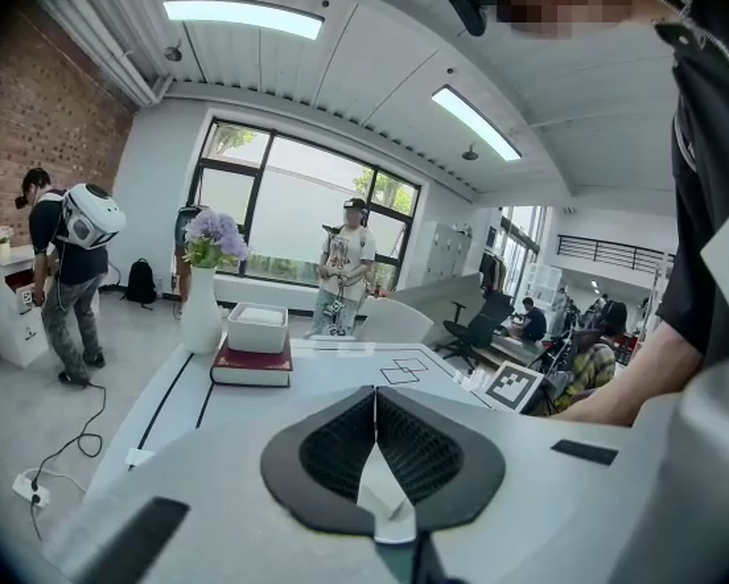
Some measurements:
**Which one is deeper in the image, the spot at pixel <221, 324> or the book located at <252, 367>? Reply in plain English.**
That would be the spot at pixel <221, 324>.

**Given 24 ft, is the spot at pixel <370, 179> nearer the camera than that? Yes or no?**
yes

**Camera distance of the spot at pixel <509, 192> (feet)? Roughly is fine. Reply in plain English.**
Looks like 9 ft.

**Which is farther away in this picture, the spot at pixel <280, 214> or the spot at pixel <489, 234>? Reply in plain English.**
The spot at pixel <489, 234> is deeper.

